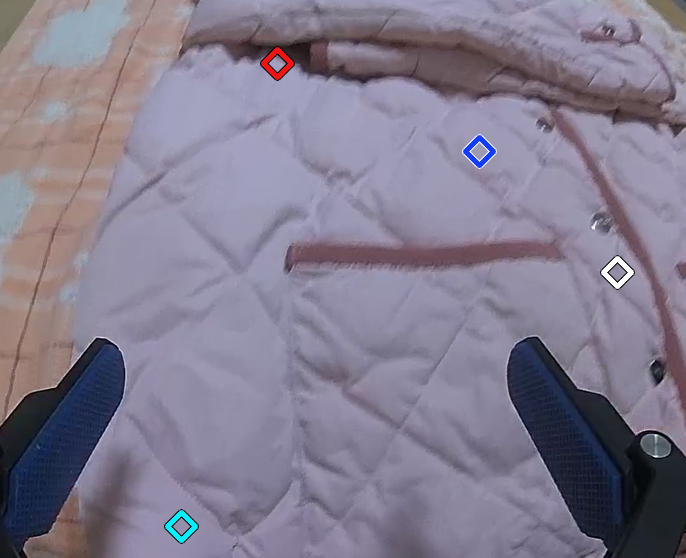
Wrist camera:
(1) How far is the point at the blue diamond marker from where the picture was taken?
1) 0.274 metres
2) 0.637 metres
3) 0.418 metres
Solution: 1) 0.274 metres
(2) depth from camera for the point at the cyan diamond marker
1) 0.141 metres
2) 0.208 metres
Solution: 1) 0.141 metres
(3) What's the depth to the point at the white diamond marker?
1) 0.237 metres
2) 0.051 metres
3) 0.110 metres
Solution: 1) 0.237 metres
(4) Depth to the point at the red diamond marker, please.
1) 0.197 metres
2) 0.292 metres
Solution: 2) 0.292 metres
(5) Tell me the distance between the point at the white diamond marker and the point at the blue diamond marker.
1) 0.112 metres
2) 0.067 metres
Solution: 1) 0.112 metres
